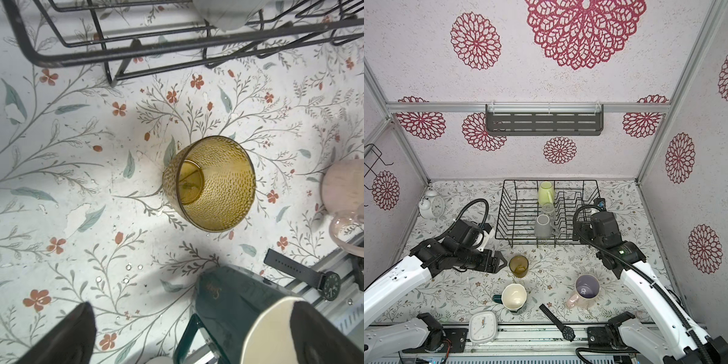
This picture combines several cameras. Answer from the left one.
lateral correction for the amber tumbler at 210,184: right
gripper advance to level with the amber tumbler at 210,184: 0.158 meters
